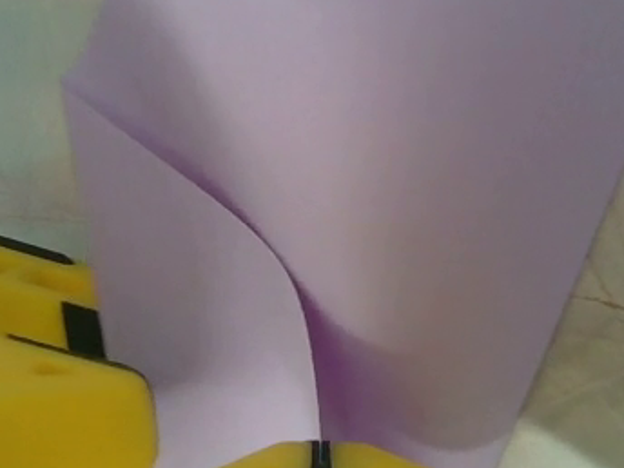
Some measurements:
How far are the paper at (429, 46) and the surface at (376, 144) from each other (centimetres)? 1.6
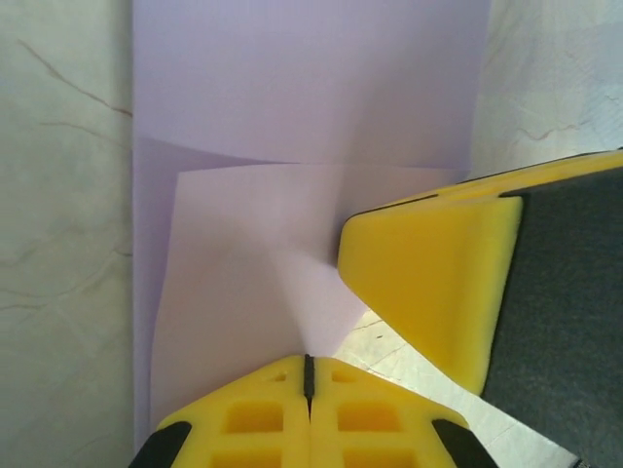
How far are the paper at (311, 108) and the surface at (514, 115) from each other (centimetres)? 8.8
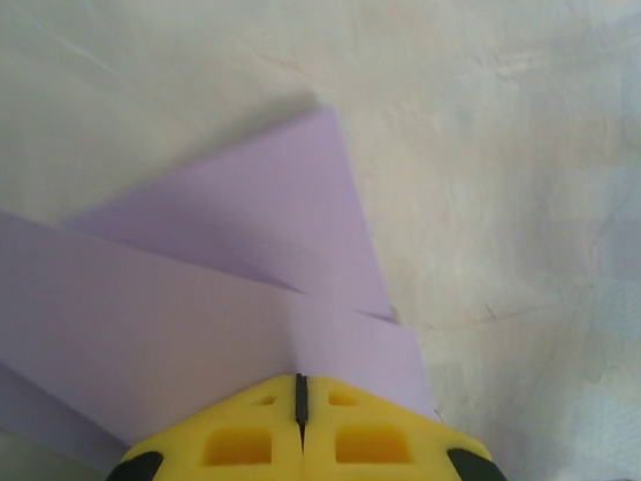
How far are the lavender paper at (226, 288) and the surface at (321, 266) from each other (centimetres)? 2.5
